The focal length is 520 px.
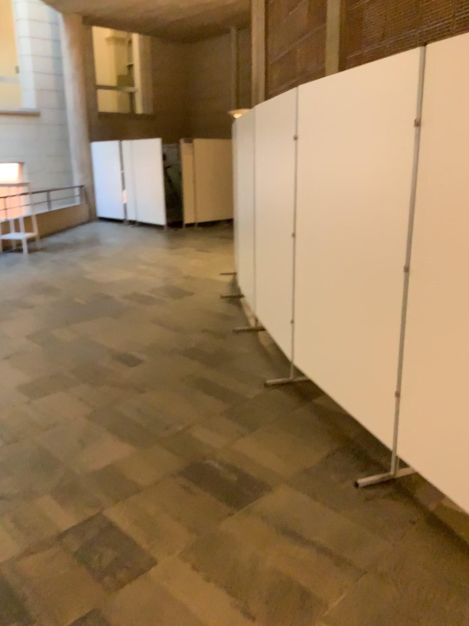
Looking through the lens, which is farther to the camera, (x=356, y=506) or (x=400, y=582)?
(x=356, y=506)

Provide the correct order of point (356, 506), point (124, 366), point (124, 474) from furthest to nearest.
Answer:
point (124, 366) > point (124, 474) > point (356, 506)

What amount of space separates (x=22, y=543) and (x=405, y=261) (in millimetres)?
2007

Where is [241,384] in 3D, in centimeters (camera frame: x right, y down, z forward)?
(6, 55, 367)

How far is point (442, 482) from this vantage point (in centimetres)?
223

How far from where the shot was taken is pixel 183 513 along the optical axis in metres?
2.33

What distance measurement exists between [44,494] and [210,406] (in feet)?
3.83

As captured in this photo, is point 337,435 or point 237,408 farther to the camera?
point 237,408

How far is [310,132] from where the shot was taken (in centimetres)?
304

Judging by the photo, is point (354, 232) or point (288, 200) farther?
point (288, 200)

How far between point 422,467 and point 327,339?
3.29 ft

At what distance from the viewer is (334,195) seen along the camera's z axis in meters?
2.84

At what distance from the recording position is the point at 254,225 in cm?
422

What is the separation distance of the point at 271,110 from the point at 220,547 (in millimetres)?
2943

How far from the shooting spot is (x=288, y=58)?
4.25 m

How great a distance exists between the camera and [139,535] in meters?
2.20

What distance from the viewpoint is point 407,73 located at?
214 centimetres

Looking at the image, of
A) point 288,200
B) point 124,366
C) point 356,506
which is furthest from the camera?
point 124,366

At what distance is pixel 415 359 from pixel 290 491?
33.4 inches

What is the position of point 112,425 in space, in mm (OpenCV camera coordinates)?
(-724, 712, 3123)

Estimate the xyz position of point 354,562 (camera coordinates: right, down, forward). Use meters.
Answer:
(0.47, 1.00, 2.04)

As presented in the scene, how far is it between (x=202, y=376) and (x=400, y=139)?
7.21ft

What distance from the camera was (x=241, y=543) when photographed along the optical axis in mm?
2146
